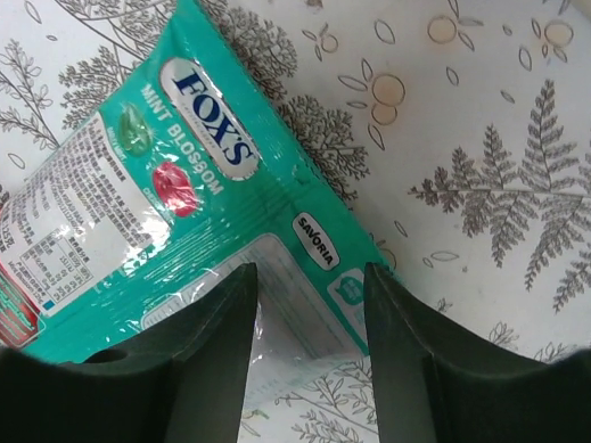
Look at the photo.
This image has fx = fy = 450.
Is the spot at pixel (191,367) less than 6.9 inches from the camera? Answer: yes
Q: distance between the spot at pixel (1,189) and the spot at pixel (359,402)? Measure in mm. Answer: 176 millimeters
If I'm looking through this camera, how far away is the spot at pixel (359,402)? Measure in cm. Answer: 18 centimeters
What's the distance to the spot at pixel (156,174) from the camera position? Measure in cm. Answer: 14 centimeters
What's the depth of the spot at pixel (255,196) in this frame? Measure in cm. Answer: 14 centimeters
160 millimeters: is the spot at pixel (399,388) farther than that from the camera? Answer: no
